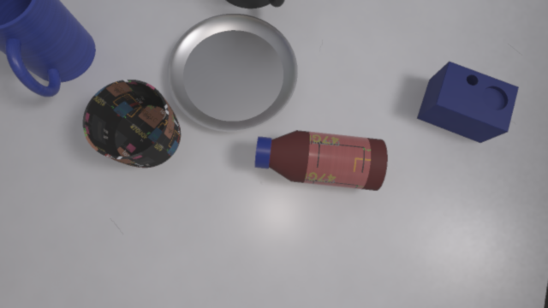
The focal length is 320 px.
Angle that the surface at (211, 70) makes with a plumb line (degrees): 90°
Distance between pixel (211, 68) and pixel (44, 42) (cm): 15 cm
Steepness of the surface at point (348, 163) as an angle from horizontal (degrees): 18°
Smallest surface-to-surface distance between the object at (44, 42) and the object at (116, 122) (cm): 5 cm
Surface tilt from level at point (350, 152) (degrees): 6°
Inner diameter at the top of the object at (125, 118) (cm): 7 cm
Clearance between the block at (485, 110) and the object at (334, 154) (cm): 6 cm
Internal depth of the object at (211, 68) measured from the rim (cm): 1 cm
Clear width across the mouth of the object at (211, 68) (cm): 13 cm
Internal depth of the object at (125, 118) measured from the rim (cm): 5 cm
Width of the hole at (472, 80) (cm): 1 cm
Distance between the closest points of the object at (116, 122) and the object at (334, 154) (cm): 8 cm
